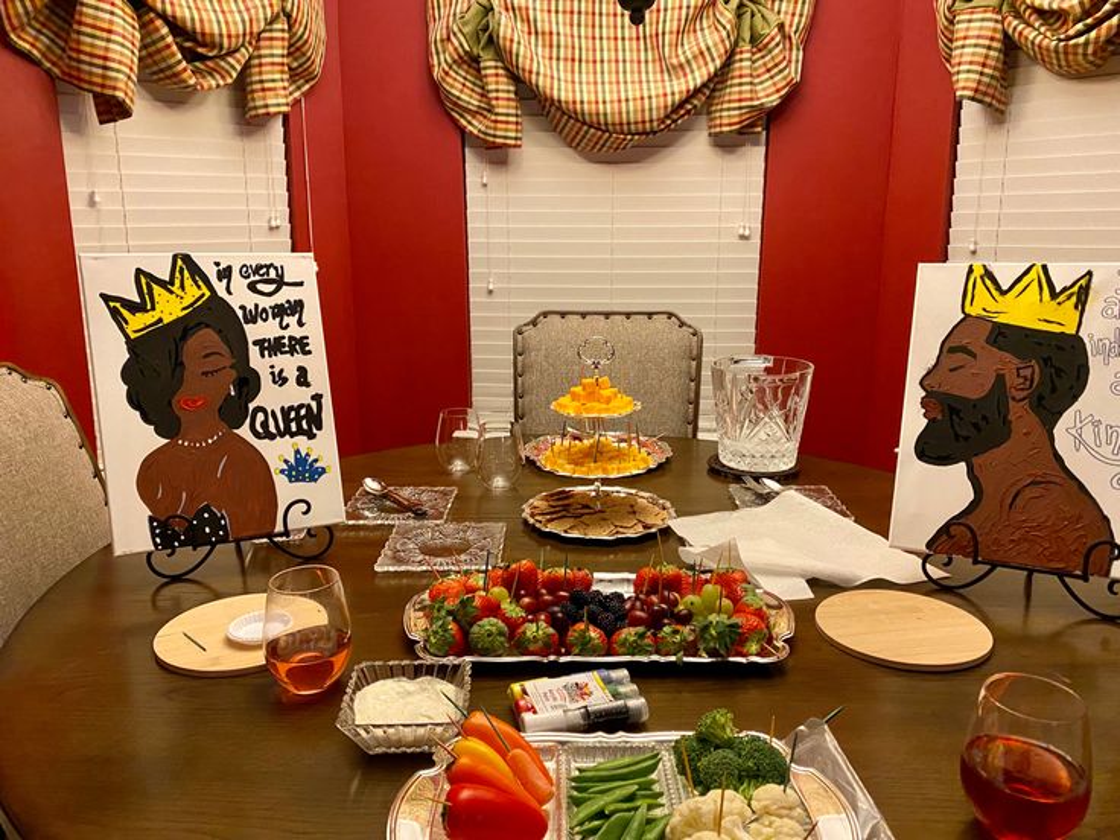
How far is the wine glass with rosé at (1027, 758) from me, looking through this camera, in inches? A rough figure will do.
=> 39 in
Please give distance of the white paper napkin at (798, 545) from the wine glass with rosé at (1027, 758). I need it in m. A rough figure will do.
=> 0.56 m
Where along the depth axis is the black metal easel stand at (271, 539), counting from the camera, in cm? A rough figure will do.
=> 153 cm
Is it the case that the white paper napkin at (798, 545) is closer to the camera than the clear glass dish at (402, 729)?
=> No
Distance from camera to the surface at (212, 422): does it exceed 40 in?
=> Yes
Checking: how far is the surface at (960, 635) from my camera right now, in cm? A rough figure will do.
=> 131 cm
